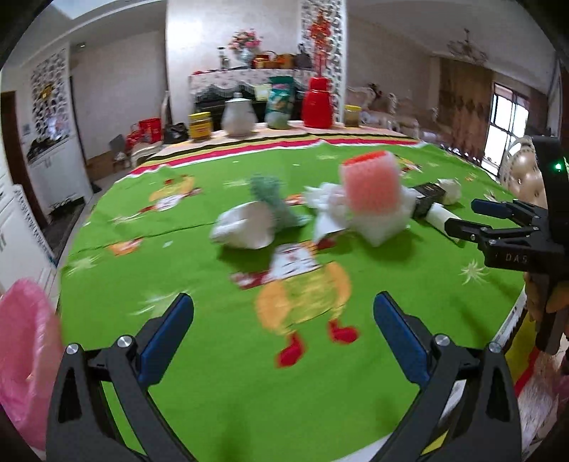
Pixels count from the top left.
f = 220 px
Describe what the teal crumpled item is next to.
The teal crumpled item is next to a white crumpled item.

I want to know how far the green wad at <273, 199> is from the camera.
about 0.254 m

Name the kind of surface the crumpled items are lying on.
A table covered with a patterned cloth

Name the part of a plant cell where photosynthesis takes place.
The chloroplast

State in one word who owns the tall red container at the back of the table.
Unknown

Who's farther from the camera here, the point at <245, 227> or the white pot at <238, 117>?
the white pot

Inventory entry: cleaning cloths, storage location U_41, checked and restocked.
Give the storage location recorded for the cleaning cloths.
The cleaning cloths are stored at location U_41.

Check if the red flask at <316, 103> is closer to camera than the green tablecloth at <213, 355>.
no

